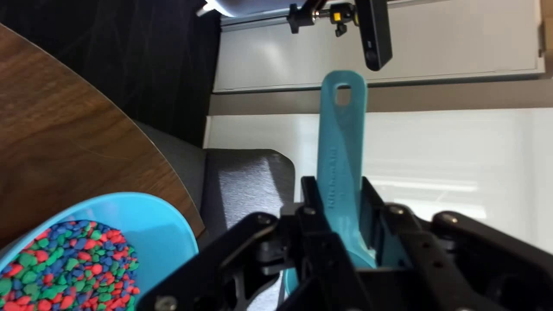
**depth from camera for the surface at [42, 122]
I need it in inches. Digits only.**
8.4

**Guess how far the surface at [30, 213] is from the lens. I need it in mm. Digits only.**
209

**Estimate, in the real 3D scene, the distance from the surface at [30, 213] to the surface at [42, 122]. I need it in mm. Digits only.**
61

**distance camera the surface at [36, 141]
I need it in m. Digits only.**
0.212

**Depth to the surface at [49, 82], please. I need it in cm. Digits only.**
21.8

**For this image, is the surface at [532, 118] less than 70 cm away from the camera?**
No

